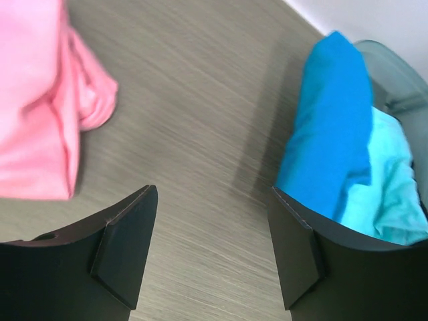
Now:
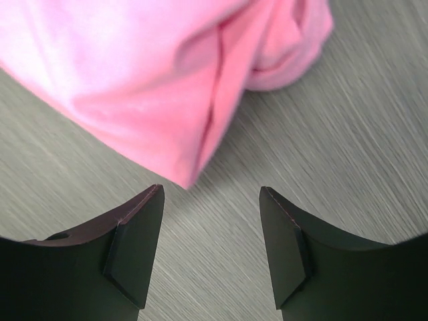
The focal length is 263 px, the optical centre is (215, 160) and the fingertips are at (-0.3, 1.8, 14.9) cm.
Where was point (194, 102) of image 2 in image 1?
[51, 145]
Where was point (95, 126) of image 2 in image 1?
out of view
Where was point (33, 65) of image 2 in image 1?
out of view
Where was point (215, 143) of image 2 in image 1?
[76, 164]
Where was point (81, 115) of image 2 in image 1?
out of view
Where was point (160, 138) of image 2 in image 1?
[38, 172]
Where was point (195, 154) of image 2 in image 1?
[64, 174]
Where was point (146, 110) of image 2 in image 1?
[19, 158]
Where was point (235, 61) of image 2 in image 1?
[66, 116]
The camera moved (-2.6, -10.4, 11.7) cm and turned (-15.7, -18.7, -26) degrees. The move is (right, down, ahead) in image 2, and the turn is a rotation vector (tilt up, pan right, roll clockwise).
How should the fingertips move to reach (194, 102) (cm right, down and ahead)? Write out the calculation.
Same point in image 1: (51, 145)
Lens distortion: small
Without the rotation = (51, 145) rotated by (15.7, 18.7, 26) degrees = (179, 28)
Disparity in y = 28 - 102 = -74 px
Pixels from centre = 28 - 160 = -132 px
Depth = (focal length * move down - pixels from centre * move ahead) / disparity = (263 * (-10.4) - (-132) * 11.7) / (-74) = (-2735.2 - (-1544.4)) / (-74) = -1190.8 / (-74) = 16.1 cm
Right of the camera = (x - centre x) * depth / focal length = (194 - 215) * 16.1 / 263 = -1.3 cm
Down from the camera = (y - centre y) * depth / focal length = (102 - 160) * 16.1 / 263 = -3.6 cm
Offset = (right, down, depth) - fingertips = (-1.3, -3.6, 16.1) - (-0.3, 1.8, 14.9) = (-1.0, -5.4, 1.2) cm
Between the fingers? no
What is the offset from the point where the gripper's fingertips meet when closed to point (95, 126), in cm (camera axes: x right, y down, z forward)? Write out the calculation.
Same point in image 1: out of view, so can't triangulate
Depth by eye ≈ 15.3 cm
Right of the camera = (x - centre x) * depth / focal length = (95 - 215) * 15.3 / 263 = -7.0 cm
Down from the camera = (y - centre y) * depth / focal length = (126 - 160) * 15.3 / 263 = -2.0 cm
Offset = (right, down, depth) - fingertips = (-7.0, -2.0, 15.3) - (-0.3, 1.8, 14.9) = (-6.7, -3.8, 0.4) cm
Between the fingers? no
